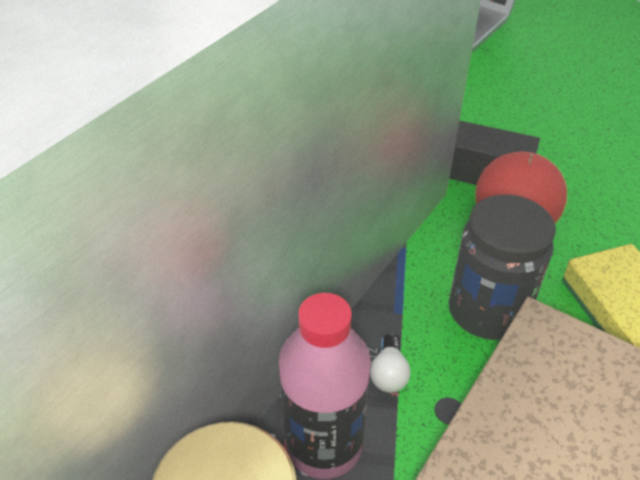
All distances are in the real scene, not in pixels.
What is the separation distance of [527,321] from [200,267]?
24.9 cm

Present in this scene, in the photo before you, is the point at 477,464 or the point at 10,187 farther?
the point at 477,464

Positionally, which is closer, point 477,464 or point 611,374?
point 477,464

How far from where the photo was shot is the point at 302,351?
1.295 feet

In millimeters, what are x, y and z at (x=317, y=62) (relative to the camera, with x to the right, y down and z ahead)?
(-1, -96, 363)

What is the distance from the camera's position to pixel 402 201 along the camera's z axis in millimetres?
577

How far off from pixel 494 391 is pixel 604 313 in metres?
0.169

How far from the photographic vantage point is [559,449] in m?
0.408

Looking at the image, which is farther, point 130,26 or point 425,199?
point 425,199

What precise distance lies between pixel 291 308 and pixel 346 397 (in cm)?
9.0

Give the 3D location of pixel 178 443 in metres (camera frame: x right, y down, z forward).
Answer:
(-0.078, 0.112, 0.371)

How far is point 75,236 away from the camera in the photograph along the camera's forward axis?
26.3 centimetres

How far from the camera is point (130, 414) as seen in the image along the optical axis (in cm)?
35.0

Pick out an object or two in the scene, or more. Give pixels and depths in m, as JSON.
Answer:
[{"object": "coin", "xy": [446, 409], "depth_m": 0.510}, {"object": "bottle", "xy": [324, 389], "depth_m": 0.396}]

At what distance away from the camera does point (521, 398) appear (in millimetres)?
433

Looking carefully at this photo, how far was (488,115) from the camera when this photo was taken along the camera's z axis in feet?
2.559

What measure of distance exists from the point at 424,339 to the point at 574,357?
134 mm

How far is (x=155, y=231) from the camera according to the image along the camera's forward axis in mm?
304
